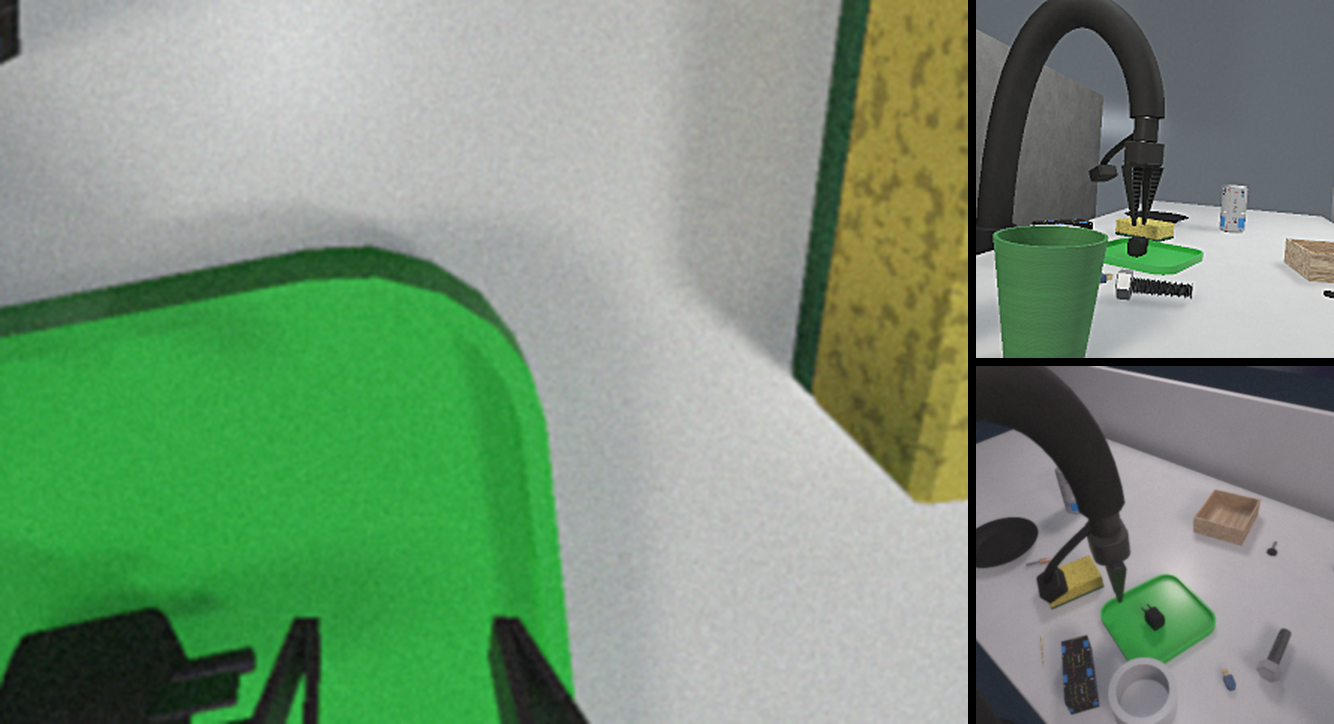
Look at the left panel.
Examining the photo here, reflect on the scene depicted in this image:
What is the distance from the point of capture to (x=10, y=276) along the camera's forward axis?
0.12 meters

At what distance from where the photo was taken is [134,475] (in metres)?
0.14

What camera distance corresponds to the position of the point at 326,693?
7.03 inches

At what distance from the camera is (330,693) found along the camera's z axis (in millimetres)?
179

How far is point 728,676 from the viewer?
0.20 metres

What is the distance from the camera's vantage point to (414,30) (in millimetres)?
115

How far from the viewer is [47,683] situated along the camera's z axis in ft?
0.46
